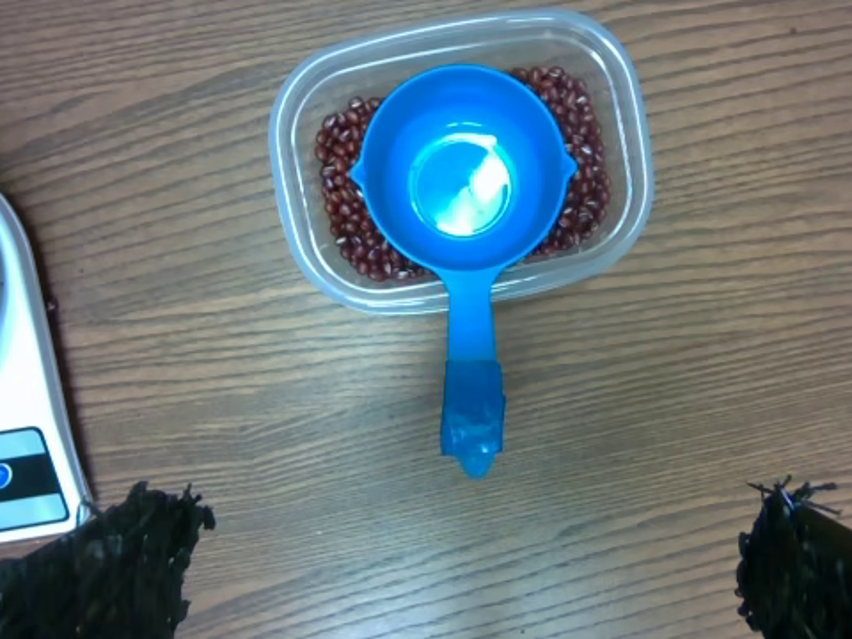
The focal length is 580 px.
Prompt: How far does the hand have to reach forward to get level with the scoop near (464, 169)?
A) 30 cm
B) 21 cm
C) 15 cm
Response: B)

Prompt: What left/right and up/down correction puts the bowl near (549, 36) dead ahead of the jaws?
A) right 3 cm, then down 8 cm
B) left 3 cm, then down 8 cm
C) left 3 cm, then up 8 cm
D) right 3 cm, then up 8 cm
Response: D)

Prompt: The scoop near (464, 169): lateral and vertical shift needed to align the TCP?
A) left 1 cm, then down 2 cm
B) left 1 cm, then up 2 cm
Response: B)

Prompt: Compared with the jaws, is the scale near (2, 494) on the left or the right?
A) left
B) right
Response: A)

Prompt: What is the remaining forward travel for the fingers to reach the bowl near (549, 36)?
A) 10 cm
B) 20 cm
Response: B)

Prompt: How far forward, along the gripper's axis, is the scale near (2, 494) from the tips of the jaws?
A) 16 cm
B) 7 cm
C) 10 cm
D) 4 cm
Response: A)

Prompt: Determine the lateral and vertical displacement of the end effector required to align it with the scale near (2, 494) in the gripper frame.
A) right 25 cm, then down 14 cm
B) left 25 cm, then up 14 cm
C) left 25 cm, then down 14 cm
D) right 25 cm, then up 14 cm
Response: C)

